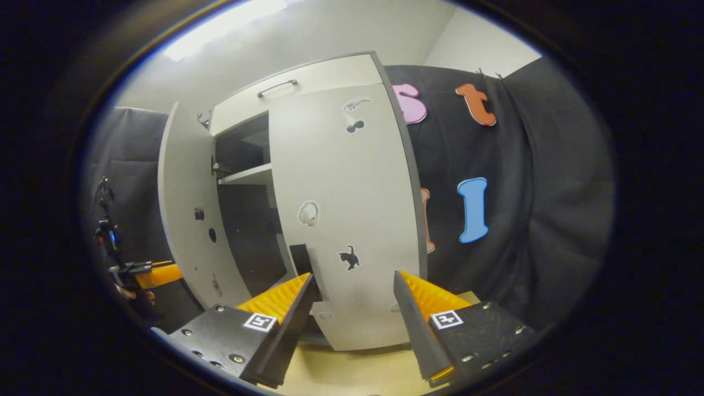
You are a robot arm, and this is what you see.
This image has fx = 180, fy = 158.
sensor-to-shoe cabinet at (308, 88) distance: 33 cm.
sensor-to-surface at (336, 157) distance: 33 cm.
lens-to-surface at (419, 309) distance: 8 cm.
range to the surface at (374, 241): 34 cm.
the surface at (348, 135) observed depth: 32 cm.
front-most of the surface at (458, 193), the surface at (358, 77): The surface at (358, 77).
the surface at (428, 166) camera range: 61 cm.
